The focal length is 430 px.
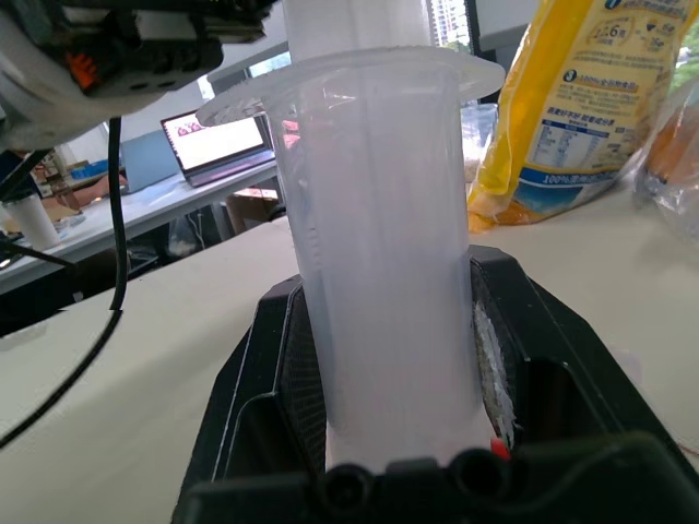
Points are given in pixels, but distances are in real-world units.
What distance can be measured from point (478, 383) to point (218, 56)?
0.13m

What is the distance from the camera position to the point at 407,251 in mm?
75

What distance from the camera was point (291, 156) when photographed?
0.250ft

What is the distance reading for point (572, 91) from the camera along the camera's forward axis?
13.54 inches

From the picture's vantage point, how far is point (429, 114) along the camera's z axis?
73 millimetres

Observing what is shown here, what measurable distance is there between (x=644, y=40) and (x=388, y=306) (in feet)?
1.23

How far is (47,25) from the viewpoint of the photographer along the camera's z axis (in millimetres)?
124

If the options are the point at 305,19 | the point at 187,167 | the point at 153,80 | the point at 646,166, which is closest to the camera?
the point at 305,19

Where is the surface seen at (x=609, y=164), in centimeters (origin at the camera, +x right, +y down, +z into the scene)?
(23.7, -8.7, 38.0)

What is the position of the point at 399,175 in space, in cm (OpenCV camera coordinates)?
(0.9, -1.5, 7.3)

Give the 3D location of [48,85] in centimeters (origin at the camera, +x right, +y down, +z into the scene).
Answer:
(-10.7, -6.4, 15.4)

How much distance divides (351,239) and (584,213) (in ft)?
1.33

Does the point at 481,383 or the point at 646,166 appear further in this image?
the point at 646,166

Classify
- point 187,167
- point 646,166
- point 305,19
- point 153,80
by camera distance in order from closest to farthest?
point 305,19
point 153,80
point 646,166
point 187,167

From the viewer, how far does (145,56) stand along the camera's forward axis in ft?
0.43

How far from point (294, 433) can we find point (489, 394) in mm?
36

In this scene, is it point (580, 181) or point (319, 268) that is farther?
point (580, 181)

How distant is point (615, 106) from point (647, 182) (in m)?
0.07

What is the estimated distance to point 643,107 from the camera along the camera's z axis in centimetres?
34.7

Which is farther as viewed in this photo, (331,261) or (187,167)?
(187,167)

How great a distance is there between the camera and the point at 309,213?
0.08 m

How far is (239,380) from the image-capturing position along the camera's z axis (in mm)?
64
